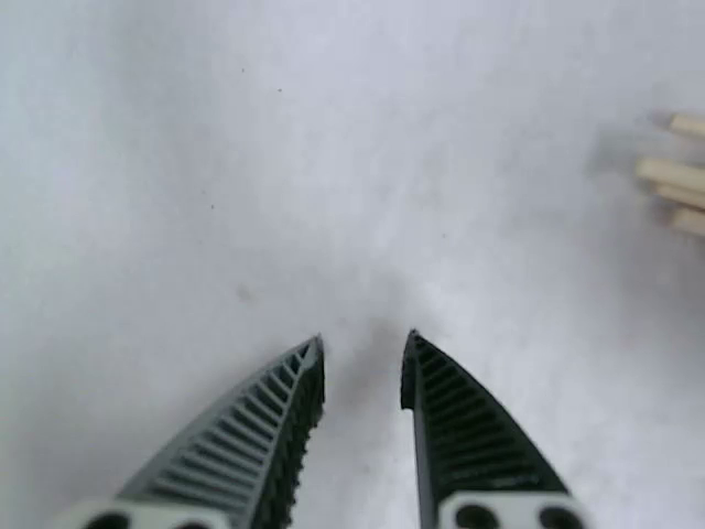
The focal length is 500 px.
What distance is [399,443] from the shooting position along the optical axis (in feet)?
0.489

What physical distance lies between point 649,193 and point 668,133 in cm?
1.7

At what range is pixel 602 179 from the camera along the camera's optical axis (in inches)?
5.45

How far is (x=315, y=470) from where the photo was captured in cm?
15.4

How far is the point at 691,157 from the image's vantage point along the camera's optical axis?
133 mm

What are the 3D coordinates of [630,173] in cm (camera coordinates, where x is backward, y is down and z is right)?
(-13.7, -2.5, 7.6)

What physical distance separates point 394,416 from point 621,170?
95 millimetres

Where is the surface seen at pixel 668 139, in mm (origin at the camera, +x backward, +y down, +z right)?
(-134, -34, 85)

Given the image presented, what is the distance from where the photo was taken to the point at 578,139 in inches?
5.51

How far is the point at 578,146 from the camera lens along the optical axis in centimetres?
14.0

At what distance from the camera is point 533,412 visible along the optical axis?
14.1cm

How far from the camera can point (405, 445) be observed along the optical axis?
148mm

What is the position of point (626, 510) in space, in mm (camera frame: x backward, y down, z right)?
(-135, 66, 74)

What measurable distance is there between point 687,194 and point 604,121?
2.9cm

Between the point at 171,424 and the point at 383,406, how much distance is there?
72 millimetres

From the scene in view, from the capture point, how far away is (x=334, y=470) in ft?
0.496
